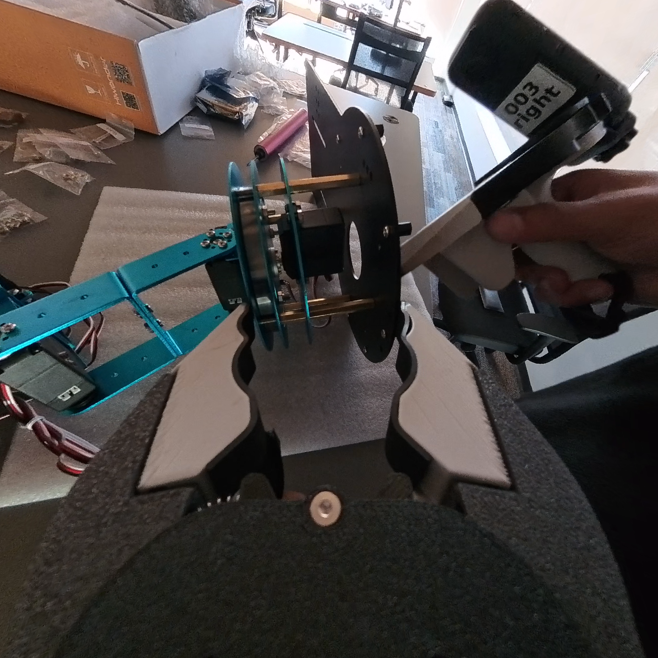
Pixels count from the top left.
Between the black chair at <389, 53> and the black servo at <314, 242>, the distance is 231.6 centimeters.
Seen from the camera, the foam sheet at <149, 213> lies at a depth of 27.8 centimeters.
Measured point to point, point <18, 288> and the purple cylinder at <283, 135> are 36.5 centimeters apart.
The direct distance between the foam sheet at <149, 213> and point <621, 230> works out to 36.8 centimeters.
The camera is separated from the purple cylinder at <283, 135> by 39.7 centimeters.
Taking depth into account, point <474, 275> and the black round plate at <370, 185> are 8.6 centimeters apart.
